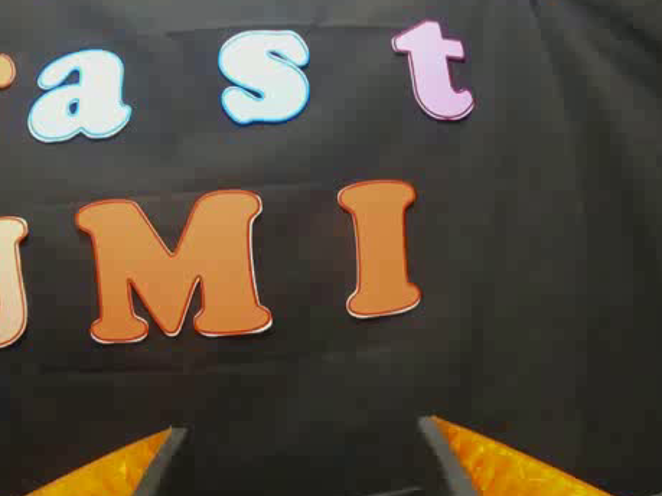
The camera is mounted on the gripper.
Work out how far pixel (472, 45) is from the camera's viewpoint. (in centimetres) 108.3 centimetres.
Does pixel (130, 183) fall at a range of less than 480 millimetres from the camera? Nope.
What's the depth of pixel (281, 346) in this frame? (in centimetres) 89.6 centimetres.
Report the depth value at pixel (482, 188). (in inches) 40.6 inches.
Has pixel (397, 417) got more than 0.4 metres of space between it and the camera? Yep.
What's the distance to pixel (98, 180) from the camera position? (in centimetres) 82.5 centimetres.
